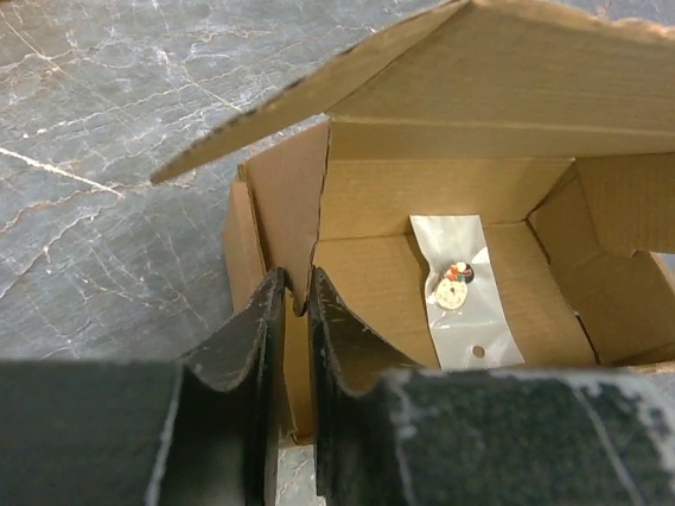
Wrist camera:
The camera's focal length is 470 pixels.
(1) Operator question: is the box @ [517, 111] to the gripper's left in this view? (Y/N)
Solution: N
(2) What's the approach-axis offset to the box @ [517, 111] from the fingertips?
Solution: Around 33 mm
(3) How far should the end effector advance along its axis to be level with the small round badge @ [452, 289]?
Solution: Around 42 mm
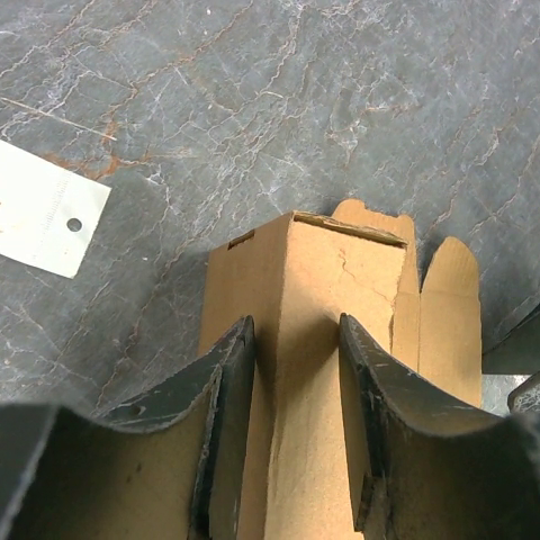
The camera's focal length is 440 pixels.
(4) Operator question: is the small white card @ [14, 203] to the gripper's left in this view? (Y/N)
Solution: Y
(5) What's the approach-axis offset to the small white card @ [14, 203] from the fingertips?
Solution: Around 56 mm
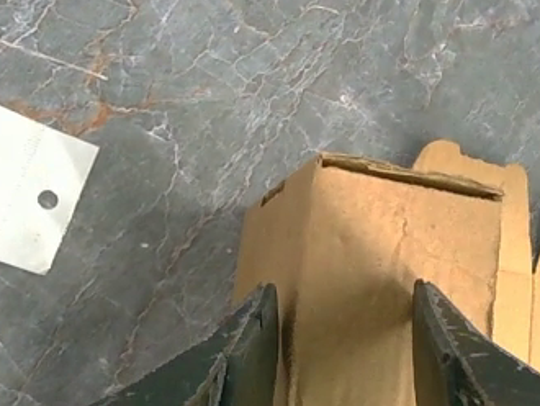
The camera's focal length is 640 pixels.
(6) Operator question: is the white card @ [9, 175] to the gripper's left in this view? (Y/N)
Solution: Y
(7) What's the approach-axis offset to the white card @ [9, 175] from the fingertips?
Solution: Around 55 mm
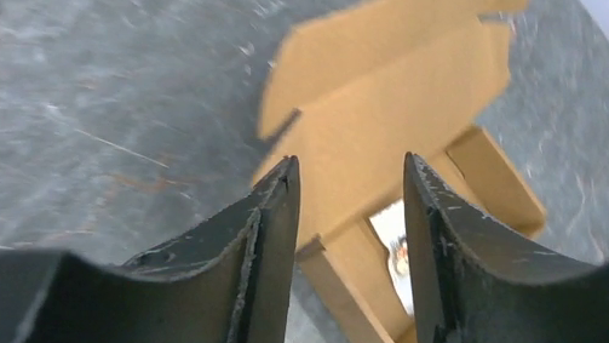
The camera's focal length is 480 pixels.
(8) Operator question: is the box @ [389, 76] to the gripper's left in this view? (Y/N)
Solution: N
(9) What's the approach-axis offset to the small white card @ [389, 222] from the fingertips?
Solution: Around 89 mm
